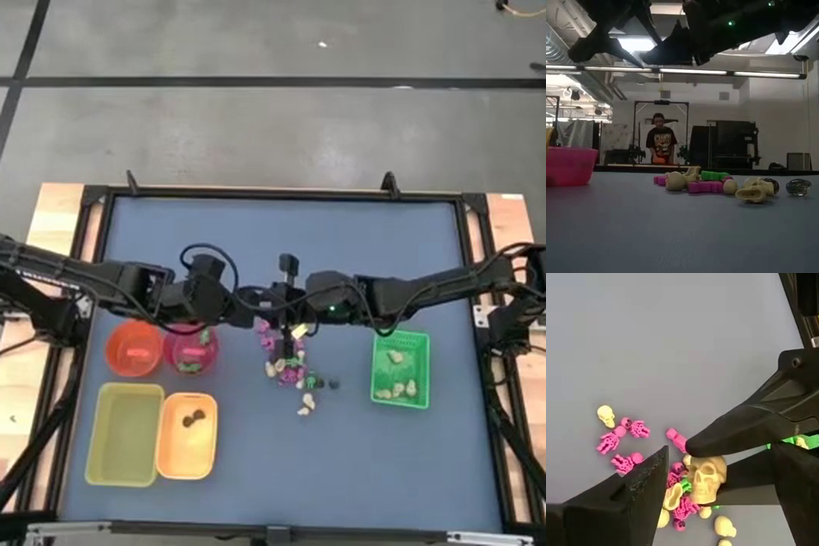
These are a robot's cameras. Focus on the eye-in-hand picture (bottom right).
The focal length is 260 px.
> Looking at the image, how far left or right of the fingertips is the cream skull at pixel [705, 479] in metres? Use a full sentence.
Lining my fingers up with the cream skull at pixel [705, 479] takes a sideways move of 0.004 m to the left.
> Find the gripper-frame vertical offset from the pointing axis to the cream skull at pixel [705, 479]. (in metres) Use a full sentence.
Looking through the wrist camera, the vertical separation between the gripper's forward line and the cream skull at pixel [705, 479] is 0.006 m down.
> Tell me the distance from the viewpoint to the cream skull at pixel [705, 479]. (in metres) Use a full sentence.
The estimated depth of the cream skull at pixel [705, 479] from the camera is 0.101 m.
